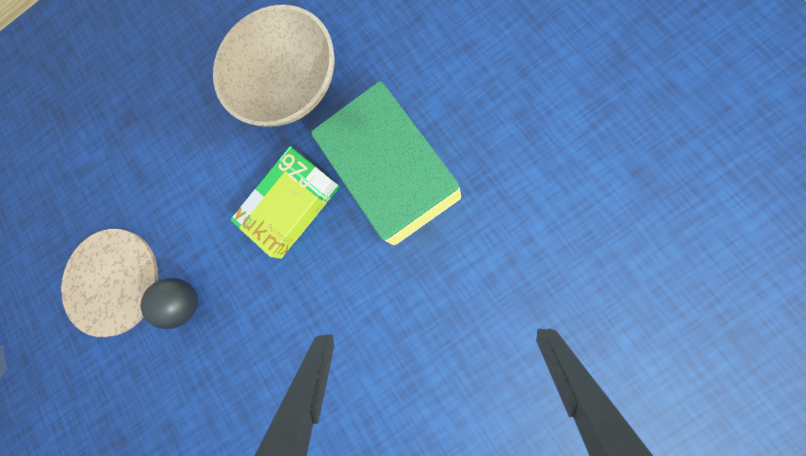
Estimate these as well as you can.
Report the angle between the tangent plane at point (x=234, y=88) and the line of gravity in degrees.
34 deg
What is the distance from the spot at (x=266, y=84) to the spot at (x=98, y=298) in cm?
23.4 centimeters
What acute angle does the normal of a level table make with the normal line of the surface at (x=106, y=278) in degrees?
0 deg
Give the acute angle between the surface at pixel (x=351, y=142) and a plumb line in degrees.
90 deg
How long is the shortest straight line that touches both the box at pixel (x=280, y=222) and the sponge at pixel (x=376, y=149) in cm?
0.8 centimeters
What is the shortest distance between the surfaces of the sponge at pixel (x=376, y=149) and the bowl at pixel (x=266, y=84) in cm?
1.5 centimeters
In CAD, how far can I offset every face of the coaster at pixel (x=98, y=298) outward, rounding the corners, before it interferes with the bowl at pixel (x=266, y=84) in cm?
13.9 centimeters
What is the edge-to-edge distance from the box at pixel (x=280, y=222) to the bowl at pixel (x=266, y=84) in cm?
1.7 centimeters
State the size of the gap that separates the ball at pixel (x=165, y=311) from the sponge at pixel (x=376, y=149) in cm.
14.9 centimeters
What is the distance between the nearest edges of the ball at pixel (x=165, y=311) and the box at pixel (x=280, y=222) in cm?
6.0 centimeters
